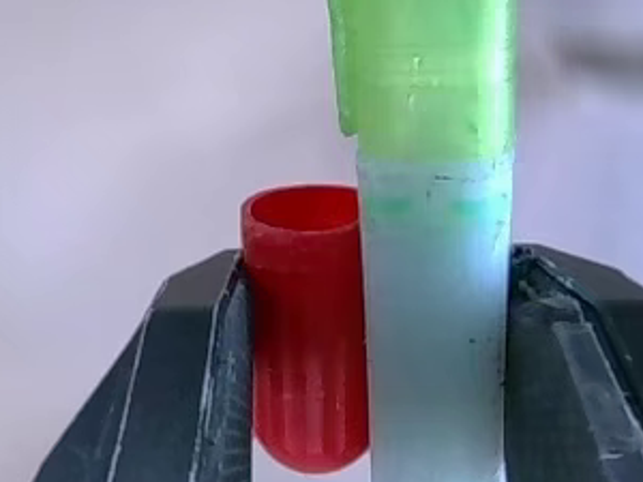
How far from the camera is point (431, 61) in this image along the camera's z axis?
0.258 feet

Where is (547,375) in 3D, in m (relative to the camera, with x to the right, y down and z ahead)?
(0.020, 0.012, 0.077)

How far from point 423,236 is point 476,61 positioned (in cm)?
1.8

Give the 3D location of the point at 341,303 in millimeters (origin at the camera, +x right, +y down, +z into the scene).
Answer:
(2, 7, 91)

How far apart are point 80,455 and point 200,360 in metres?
0.01

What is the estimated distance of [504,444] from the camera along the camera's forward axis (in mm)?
92

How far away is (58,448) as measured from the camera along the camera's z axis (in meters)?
0.07

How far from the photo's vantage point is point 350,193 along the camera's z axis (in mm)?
101

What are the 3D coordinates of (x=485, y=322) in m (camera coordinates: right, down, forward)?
(0.016, 0.008, 0.087)

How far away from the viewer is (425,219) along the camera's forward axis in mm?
83

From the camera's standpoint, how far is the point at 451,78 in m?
0.08

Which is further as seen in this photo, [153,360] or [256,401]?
[256,401]

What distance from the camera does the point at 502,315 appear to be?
0.09 m

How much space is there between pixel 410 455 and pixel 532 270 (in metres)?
0.02

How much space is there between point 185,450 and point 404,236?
0.03m

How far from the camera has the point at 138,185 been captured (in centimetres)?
12.9

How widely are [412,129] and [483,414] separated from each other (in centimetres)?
3.1

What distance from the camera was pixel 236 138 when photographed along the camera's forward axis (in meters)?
0.13

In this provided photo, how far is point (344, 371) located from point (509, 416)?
1.8 centimetres
